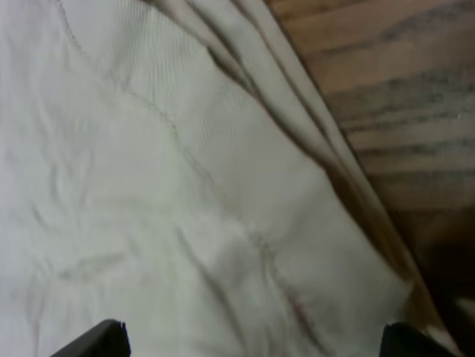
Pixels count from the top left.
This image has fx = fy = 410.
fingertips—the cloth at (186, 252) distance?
approximately 0.046 m
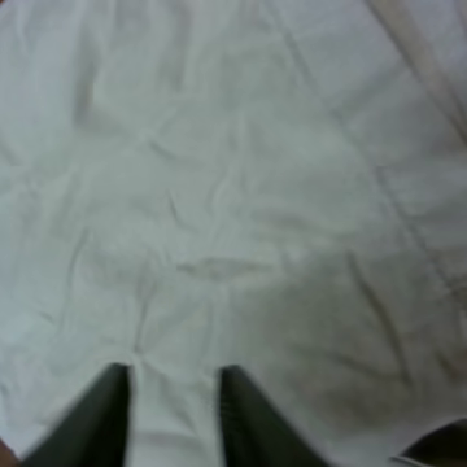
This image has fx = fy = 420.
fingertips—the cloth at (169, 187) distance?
approximately 0.139 m
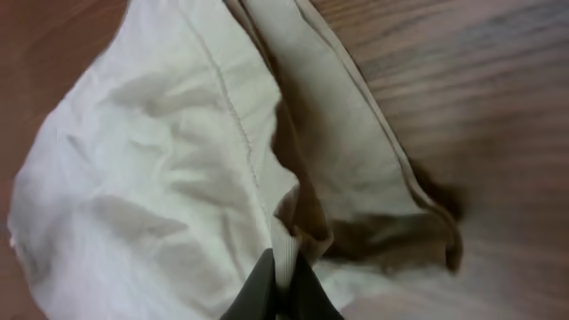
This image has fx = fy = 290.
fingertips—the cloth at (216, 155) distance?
approximately 0.142 m
